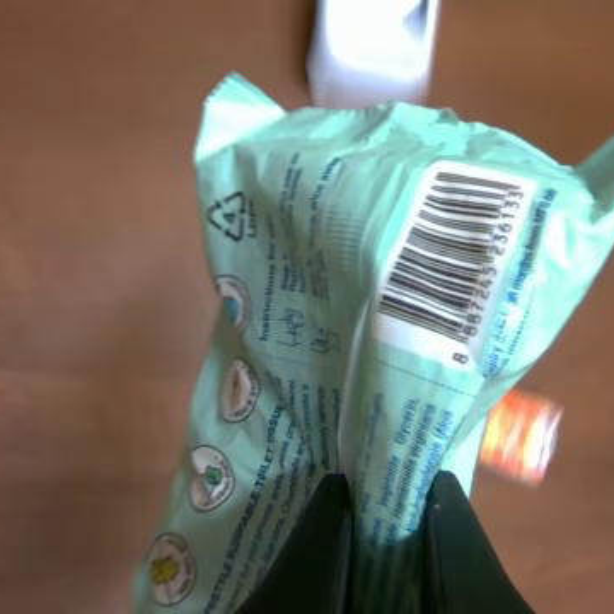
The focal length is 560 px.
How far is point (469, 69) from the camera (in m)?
0.487
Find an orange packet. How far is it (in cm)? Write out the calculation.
Location: (524, 417)
Edges: (506, 476), (533, 395)
Apparent span = √((533 - 506)² + (476 - 395)²) = 85 px
Actual span ≈ 6.9 cm
Distance from the camera = focal length × actual span / apparent span = 560 × 6.9 / 85 = 45.5 cm
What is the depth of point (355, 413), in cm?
8.4
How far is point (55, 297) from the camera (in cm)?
37.2
